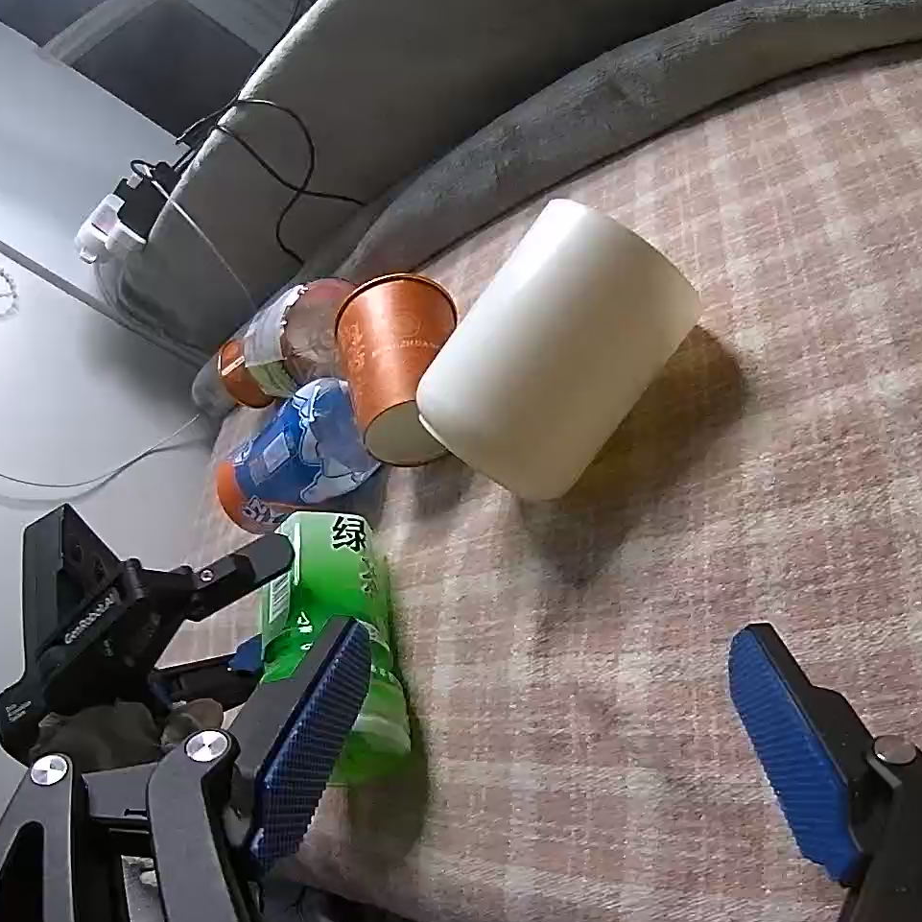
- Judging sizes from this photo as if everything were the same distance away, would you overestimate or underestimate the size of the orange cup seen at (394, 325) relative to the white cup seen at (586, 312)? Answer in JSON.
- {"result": "underestimate"}
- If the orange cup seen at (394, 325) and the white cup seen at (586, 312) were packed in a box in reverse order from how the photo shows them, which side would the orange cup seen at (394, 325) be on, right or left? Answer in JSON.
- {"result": "right"}
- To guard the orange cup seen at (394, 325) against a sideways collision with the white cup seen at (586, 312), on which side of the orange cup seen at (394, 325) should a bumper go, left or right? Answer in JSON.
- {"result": "right"}
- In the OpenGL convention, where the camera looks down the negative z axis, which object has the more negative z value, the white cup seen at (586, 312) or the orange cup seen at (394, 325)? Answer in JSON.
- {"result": "the orange cup"}
